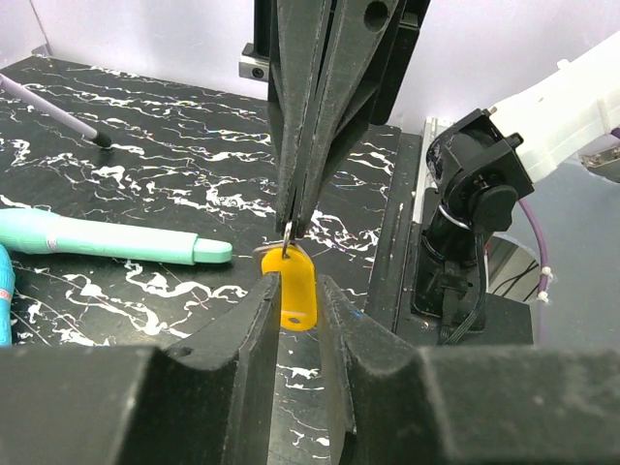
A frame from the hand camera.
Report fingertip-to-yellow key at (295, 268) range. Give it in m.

0.006 m

